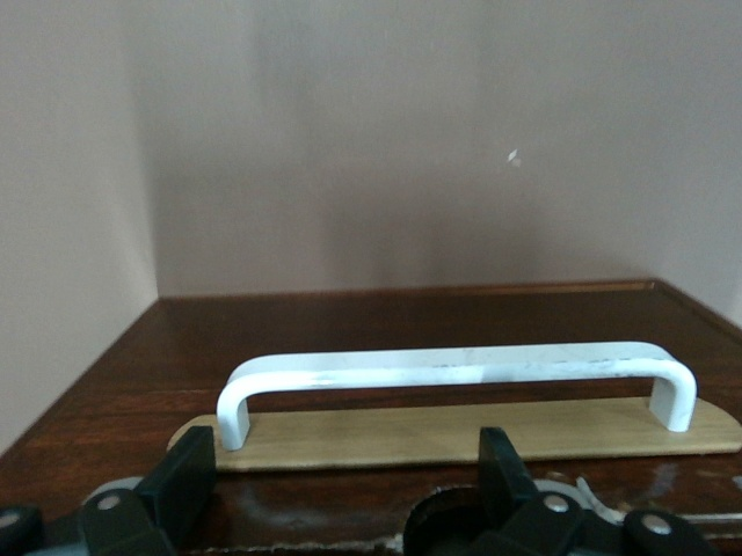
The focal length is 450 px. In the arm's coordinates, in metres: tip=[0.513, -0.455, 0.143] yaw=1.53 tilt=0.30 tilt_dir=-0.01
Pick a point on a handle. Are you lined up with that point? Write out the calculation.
Handle: at (606, 359)
Where the gripper would land: (346, 452)
Error right in the image ≈ 0.092 m
Error up in the image ≈ 0.035 m
Image right, in the arm's axes = (cos(yaw), sin(yaw)) = (cos(1.53), sin(1.53)) = (0.041, 0.999)
Image up, in the arm's axes = (-sin(yaw), cos(yaw)) = (-0.999, 0.041)
Move = error right × image right + error up × image up = 0.092 × (0.041, 0.999) + 0.035 × (-0.999, 0.041) = (-0.031, 0.093) m
Target = tip + move = (0.513, -0.455) + (-0.031, 0.093) = (0.482, -0.362) m
Distance to move = √((-0.031)² + 0.093²) = 0.098 m
Lined up (within 0.02 m)? 0.098 ≥ 0.02, so no
